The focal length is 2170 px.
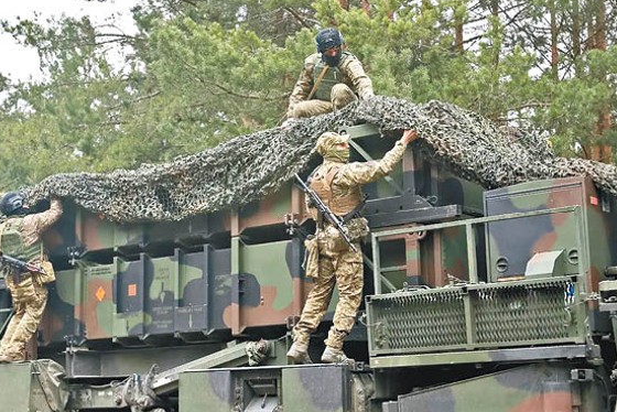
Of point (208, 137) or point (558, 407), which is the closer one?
point (558, 407)

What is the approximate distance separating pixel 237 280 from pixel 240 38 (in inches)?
512

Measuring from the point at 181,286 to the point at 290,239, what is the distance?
146 cm

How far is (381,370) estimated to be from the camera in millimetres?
14374

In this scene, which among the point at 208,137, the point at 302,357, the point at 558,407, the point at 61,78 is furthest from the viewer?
the point at 61,78

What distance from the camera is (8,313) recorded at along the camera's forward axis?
20112 mm

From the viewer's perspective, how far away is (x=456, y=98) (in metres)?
27.3

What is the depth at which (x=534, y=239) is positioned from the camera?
13552 mm

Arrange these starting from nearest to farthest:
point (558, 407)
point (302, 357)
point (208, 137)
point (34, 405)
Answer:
1. point (558, 407)
2. point (302, 357)
3. point (34, 405)
4. point (208, 137)

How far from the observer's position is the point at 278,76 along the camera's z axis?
94.3 feet

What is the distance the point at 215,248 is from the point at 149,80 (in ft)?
74.3

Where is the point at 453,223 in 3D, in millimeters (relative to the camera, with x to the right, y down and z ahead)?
(925, 109, 13831)

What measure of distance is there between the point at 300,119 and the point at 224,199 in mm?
873

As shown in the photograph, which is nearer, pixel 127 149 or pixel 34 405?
pixel 34 405

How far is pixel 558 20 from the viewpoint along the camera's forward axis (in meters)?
34.7

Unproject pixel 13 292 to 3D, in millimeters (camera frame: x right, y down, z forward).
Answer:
(-2616, 768, 19222)

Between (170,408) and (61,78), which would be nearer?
(170,408)

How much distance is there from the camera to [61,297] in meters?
19.8

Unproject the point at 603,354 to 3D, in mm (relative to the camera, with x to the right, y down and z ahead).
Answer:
(1817, 914, 13364)

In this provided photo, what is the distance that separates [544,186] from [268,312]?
3576 mm

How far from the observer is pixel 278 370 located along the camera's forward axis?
15254 mm

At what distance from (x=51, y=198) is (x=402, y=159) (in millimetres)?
4920

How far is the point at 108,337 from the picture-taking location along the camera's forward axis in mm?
18912
